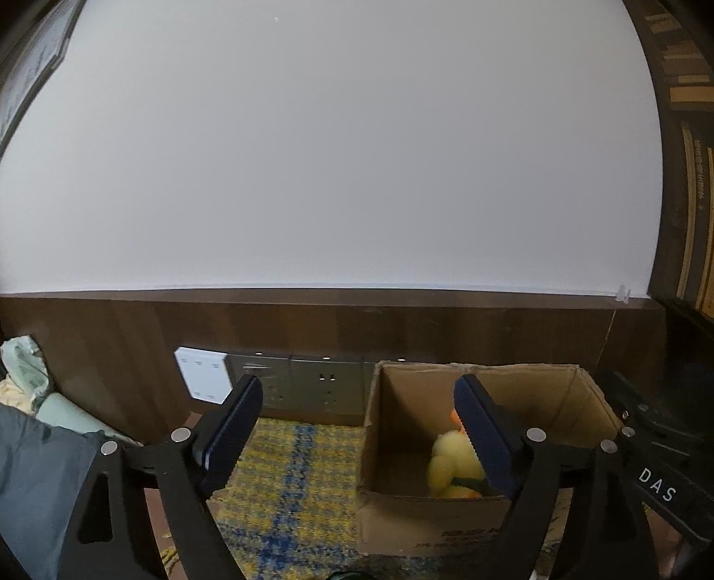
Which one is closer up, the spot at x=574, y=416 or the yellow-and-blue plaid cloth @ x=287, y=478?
The spot at x=574, y=416
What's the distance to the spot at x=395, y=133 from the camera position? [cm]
25.8 cm
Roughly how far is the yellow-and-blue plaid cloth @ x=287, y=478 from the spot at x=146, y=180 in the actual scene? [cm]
43.6 cm
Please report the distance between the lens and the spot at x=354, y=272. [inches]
12.4 in
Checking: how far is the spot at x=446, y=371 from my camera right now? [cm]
25.9 cm
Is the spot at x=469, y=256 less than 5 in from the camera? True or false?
False
